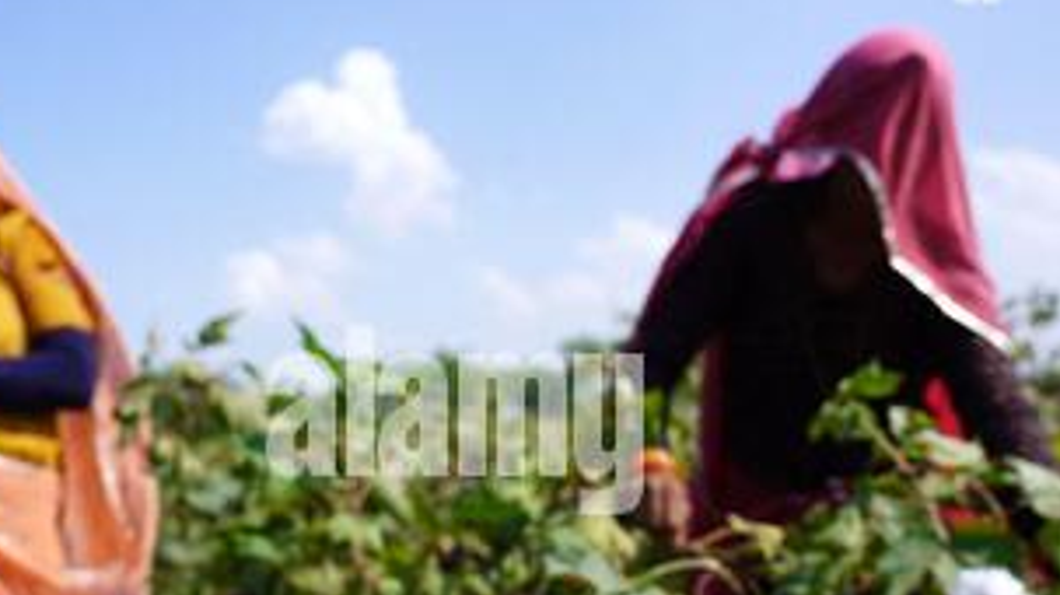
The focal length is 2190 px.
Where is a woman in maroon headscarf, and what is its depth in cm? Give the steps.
Pixel: (830, 292)
Endpoints: (704, 533), (939, 47)
Apparent span = sqrt((939 - 704)^2 + (533 - 47)^2) = 540 px
Physical span ≈ 77.7 cm
Distance from the camera = focal length * physical span / apparent span = 2190 * 77.7 / 540 = 315.1 cm
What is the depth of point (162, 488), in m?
3.774
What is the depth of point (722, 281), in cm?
319.8
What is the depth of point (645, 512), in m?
2.888
